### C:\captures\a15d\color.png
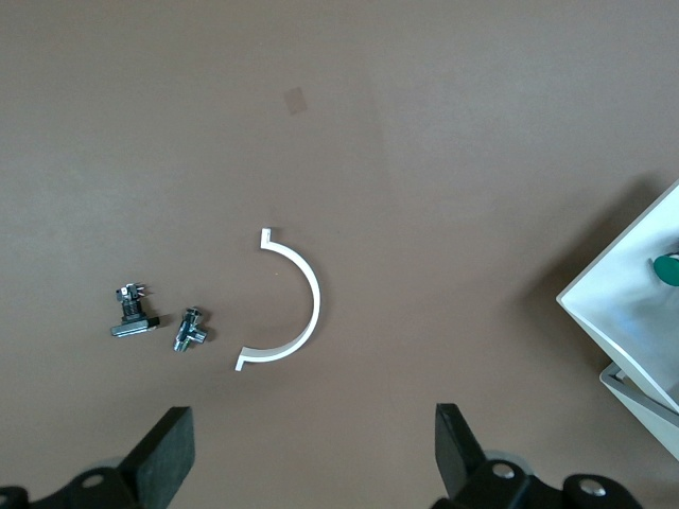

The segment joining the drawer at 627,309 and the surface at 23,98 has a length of 31.8 in.
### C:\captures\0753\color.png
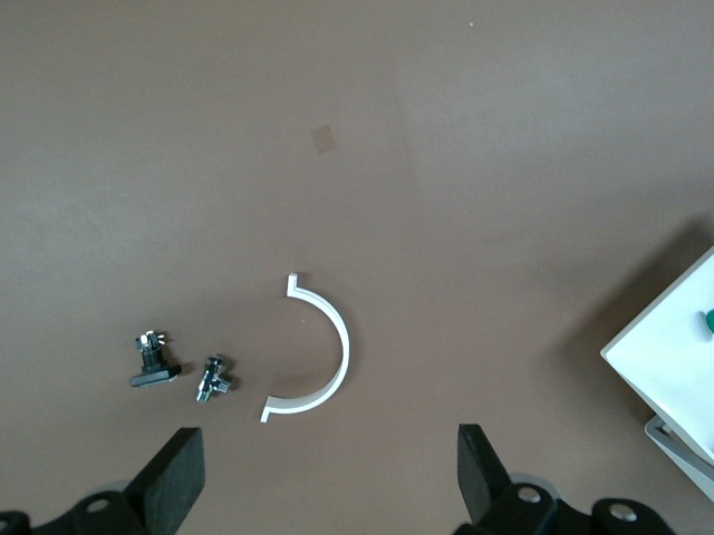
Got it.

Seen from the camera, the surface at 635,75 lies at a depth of 20.0 in.
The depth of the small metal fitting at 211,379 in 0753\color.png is 21.6 in.
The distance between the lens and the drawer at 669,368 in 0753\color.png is 19.5 in.
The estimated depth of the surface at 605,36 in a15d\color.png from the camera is 20.5 in.
